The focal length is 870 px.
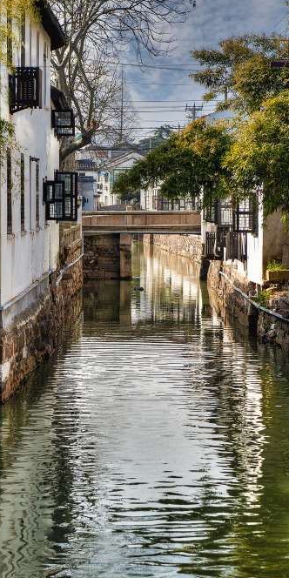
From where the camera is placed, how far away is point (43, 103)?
2423 centimetres

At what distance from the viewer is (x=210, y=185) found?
34971mm

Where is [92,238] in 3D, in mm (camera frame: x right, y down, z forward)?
(-3037, -2935, 50951)

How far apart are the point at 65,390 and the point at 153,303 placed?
20160 millimetres

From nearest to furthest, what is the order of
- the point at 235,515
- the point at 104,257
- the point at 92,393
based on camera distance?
1. the point at 235,515
2. the point at 92,393
3. the point at 104,257

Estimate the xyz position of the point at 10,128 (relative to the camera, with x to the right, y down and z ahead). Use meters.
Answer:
(-2.52, -3.02, 16.34)

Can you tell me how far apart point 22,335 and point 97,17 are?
17282 millimetres

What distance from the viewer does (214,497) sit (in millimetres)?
11384

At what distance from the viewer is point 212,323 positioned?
105 feet

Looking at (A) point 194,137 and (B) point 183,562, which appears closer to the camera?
(B) point 183,562

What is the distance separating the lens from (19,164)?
1800 centimetres

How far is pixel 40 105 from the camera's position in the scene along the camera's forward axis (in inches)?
716

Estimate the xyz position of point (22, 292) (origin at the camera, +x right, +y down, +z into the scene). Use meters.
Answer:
(-2.76, 0.09, 19.61)

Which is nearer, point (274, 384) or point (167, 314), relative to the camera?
point (274, 384)

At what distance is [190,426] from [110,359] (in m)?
7.93

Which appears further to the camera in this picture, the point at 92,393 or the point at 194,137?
the point at 194,137

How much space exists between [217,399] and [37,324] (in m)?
6.09

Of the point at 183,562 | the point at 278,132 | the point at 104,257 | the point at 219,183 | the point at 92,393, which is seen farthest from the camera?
the point at 104,257

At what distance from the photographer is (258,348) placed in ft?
83.7

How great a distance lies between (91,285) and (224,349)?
22819mm

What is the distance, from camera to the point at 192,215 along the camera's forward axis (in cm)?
4982

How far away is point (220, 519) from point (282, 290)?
18.7 m

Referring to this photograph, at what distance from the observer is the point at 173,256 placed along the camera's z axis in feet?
233
